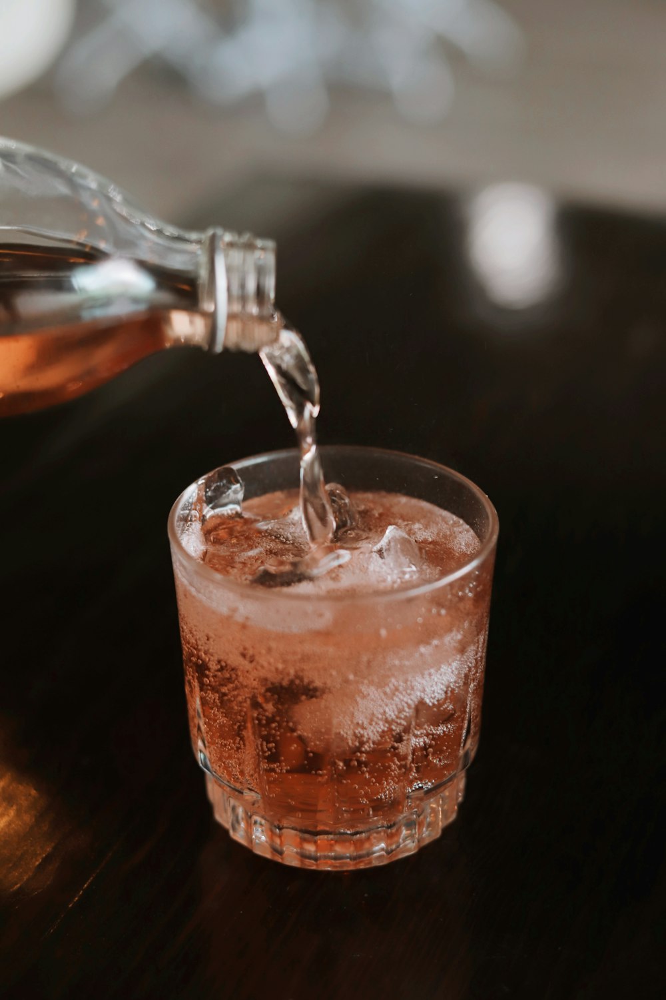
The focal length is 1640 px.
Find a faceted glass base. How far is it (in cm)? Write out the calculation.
Pixel: (338, 841)
Endpoints: (230, 833), (454, 817)
Size in the image = sqrt((454 - 230)^2 + (833 - 817)^2) = 225 px
Actual size ≈ 5.6 cm
Distance from the camera = focal length * actual size / size in the image = 1640 * 5.6 / 225 = 40.8 cm
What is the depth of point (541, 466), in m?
0.563
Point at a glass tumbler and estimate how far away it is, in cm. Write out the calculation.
Pixel: (337, 681)
Endpoints: (310, 867), (370, 450)
Size in the image = sqrt((370 - 310)^2 + (867 - 450)^2) = 421 px
Actual size ≈ 10.3 cm
Distance from the camera = focal length * actual size / size in the image = 1640 * 10.3 / 421 = 40.1 cm
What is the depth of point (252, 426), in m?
0.578
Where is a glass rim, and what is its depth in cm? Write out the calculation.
Pixel: (338, 597)
Endpoints: (176, 546), (497, 531)
Size in the image = sqrt((497 - 176)^2 + (546 - 531)^2) = 321 px
Actual size ≈ 7.5 cm
Distance from the camera = focal length * actual size / size in the image = 1640 * 7.5 / 321 = 38.3 cm
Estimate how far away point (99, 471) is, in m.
0.555
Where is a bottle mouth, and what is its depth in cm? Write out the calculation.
Pixel: (239, 290)
Endpoints: (232, 232), (245, 350)
Size in the image = sqrt((245 - 232)^2 + (350 - 232)^2) = 119 px
Actual size ≈ 3.0 cm
Distance from the camera = focal length * actual size / size in the image = 1640 * 3.0 / 119 = 41.3 cm
